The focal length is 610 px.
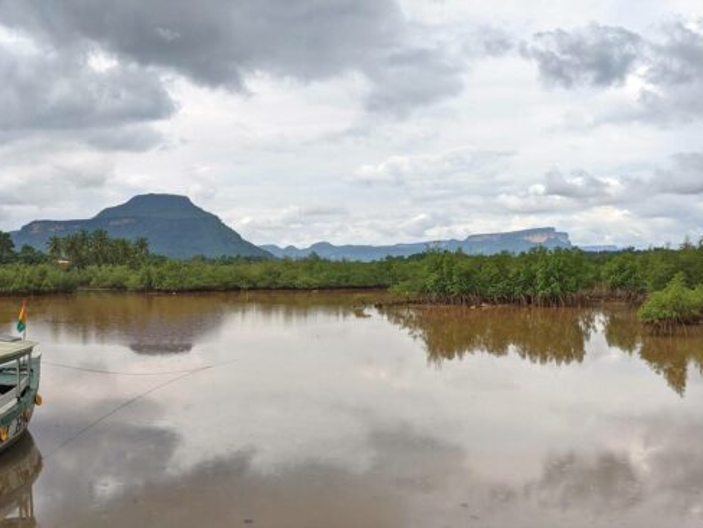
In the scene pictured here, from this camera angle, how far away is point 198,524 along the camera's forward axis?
9809 mm

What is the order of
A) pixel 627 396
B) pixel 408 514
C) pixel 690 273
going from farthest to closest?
pixel 690 273
pixel 627 396
pixel 408 514

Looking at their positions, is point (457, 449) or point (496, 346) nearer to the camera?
point (457, 449)

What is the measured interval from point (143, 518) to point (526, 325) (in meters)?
32.4

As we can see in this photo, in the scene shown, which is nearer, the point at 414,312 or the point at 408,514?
the point at 408,514

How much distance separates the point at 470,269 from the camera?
177ft

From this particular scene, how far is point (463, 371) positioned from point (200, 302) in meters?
40.9

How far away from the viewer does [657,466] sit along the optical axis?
42.0 feet

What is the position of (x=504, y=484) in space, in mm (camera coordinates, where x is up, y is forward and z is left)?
(-4211, 11675, -2934)

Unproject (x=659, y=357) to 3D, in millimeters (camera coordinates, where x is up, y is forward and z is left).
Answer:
(-4113, 27100, -13580)

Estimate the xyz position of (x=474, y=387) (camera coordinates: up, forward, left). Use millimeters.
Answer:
(-4108, 20275, -4095)

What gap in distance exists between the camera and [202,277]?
7619 centimetres

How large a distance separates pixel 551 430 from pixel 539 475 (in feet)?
10.9

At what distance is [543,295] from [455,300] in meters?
7.66

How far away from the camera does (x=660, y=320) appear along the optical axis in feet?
113

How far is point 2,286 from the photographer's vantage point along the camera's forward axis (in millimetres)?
64484

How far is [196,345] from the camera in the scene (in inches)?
1142

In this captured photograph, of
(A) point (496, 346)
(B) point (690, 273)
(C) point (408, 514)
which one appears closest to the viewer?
(C) point (408, 514)

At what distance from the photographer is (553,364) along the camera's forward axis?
25270mm

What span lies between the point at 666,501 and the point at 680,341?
76.8 feet

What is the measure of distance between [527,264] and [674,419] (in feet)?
127

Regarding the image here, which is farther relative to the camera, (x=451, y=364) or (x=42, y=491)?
(x=451, y=364)

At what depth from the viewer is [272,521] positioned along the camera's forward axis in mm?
9955
